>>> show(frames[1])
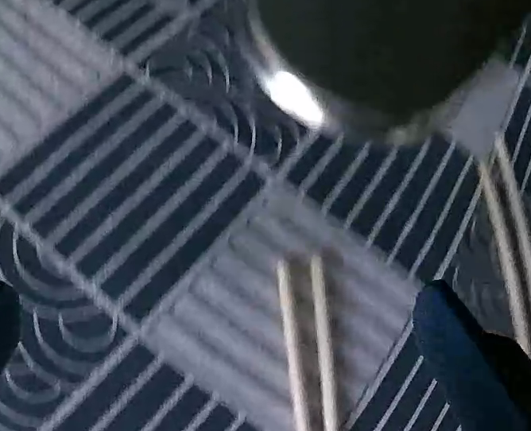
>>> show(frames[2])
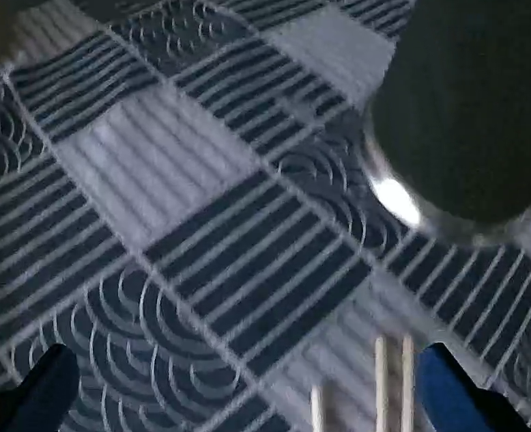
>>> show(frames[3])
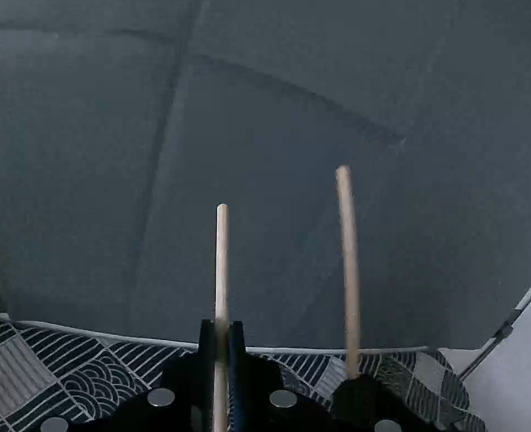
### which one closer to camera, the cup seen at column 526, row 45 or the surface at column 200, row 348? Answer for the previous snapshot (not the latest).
the cup seen at column 526, row 45

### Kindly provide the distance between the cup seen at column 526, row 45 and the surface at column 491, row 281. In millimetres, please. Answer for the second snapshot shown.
120 mm

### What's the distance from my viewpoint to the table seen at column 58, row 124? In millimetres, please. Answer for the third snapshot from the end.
169 mm

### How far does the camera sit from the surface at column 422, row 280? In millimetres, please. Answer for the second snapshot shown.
184 mm

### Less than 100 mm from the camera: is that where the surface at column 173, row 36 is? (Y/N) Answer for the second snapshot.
N

